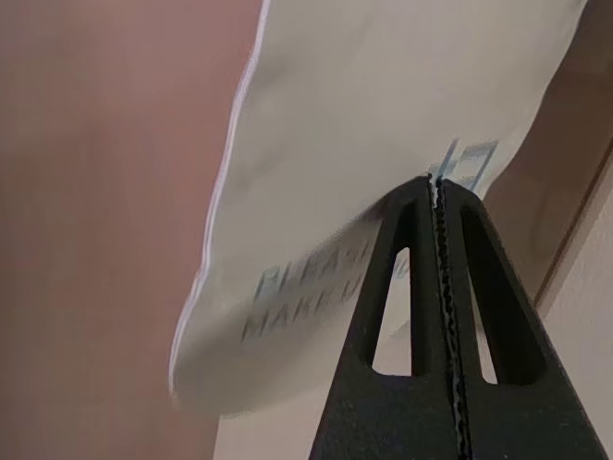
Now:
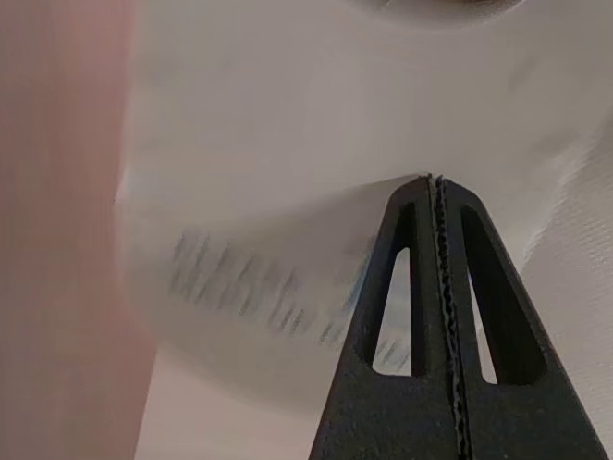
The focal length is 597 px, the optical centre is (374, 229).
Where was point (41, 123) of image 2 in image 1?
[77, 141]
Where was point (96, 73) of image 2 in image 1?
[134, 82]
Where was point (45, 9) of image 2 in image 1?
[78, 25]
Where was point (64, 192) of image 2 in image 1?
[105, 208]
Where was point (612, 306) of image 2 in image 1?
out of view
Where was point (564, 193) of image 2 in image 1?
out of view
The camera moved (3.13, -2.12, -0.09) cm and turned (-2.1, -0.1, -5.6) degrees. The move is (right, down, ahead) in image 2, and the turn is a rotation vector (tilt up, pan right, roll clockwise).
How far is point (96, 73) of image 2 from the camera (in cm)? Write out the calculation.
In image 1: (134, 82)
Lens distortion: small
Without the rotation = (134, 82) rotated by (2.1, 0.1, 5.6) degrees = (149, 36)
Parallax in x = 149 − 96 = 53 px
Pixels from centre = 149 − 374 = -225 px
Depth = (focal length × move right − pixels from centre × move ahead) ÷ parallax = (597 × 3.13 − (-225) × (-0.09)) ÷ 53 = (1868.61 − 20.25) ÷ 53 = 1848.36 ÷ 53 = 34.9 cm
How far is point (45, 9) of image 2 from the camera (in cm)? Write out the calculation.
In image 1: (78, 25)
Lens distortion: small
Without the rotation = (78, 25) rotated by (2.1, 0.1, 5.6) degrees = (98, -28)
Parallax in x = 98 − 45 = 53 px
Pixels from centre = 98 − 374 = -276 px
Depth = (focal length × move right − pixels from centre × move ahead) ÷ parallax = (597 × 3.13 − (-276) × (-0.09)) ÷ 53 = (1868.61 − 24.84) ÷ 53 = 1843.77 ÷ 53 = 34.8 cm
